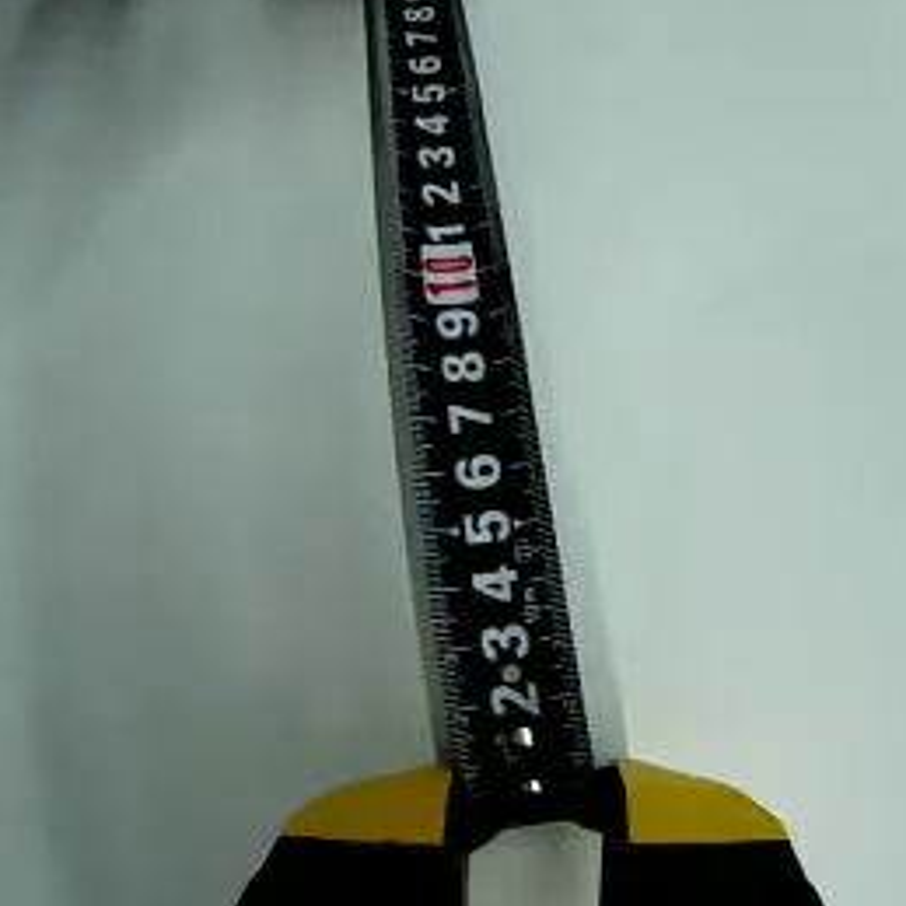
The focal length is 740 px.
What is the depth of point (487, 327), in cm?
13.4
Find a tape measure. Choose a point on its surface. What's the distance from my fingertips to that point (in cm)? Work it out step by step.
Where the fingertips would meet: pixel (559, 739), depth ~ 12.5 cm
Tape measure: pixel (477, 505), depth ~ 12.3 cm
Ahead = object depth - fingertip depth = 12.3 - 12.5 = -0.2 cm
Right of the fingertips ~ -1.4 cm
Down from the fingertips ~ -4.4 cm
Distance = sqrt(ahead**2 + right**2 + down**2) = sqrt((-0.2)**2 + (-1.4)**2 + (-4.4)**2) = 4.6 cm
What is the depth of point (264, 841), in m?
0.124
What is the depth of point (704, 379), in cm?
15.0
